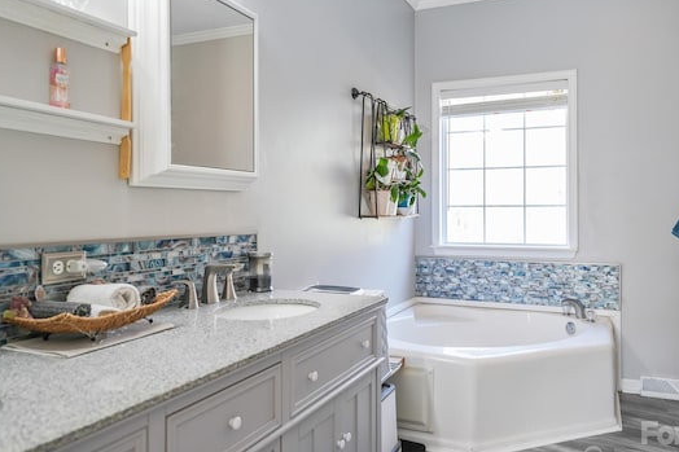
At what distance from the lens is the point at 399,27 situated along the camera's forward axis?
3.63 m

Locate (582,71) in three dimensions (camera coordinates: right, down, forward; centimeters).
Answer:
(168, -106, 345)

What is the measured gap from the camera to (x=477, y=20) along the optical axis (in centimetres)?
374

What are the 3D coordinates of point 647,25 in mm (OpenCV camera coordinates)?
(2028, -1323, 3277)

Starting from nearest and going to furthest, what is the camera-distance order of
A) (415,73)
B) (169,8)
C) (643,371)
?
(169,8) < (643,371) < (415,73)

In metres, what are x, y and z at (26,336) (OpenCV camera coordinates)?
(-0.72, 0.25, 1.22)

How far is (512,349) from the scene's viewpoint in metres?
2.70

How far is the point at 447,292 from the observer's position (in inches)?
152

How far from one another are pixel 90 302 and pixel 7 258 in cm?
20

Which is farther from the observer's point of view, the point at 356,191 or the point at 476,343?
the point at 476,343

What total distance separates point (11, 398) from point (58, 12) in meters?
0.86

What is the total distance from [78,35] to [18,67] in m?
0.17

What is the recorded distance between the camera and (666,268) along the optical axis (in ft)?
10.6

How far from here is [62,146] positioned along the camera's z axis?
4.32ft

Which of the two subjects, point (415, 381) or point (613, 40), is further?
point (613, 40)

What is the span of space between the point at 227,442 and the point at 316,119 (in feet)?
5.77

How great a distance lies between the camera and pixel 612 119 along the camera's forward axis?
11.1 feet

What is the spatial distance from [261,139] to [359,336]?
0.93 m

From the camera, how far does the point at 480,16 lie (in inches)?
147

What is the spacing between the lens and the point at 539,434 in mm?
2629

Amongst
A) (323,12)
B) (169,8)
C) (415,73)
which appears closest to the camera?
(169,8)

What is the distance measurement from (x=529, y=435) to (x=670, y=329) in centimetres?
138

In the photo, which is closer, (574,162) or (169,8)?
(169,8)
